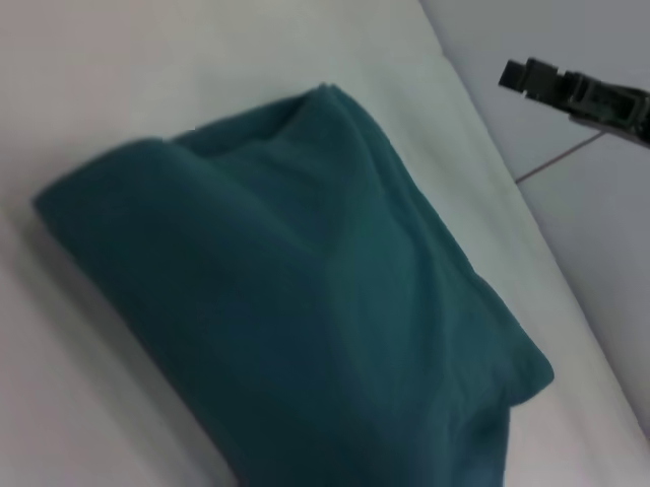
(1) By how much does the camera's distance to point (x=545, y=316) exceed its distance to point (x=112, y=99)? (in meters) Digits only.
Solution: 0.362
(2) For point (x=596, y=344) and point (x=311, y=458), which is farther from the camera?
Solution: point (x=596, y=344)
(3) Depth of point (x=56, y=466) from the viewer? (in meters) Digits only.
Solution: 0.178
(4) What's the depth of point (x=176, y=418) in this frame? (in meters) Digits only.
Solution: 0.219
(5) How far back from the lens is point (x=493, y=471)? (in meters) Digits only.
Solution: 0.327
